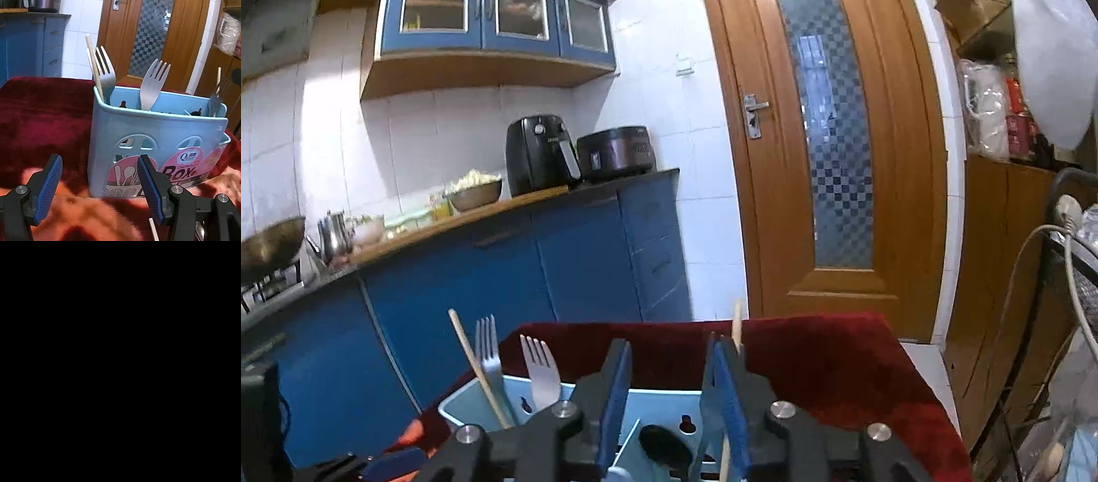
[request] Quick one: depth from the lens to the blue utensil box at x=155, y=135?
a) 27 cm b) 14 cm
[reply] b
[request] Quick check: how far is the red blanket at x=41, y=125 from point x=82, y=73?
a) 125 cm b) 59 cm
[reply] a
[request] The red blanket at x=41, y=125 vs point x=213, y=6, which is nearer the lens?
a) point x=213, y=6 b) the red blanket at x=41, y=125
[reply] b
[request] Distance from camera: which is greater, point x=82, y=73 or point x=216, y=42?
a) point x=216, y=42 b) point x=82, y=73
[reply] b
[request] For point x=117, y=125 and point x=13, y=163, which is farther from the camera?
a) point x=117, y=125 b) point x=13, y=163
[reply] b
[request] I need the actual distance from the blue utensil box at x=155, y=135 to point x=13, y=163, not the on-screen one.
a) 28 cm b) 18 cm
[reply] b
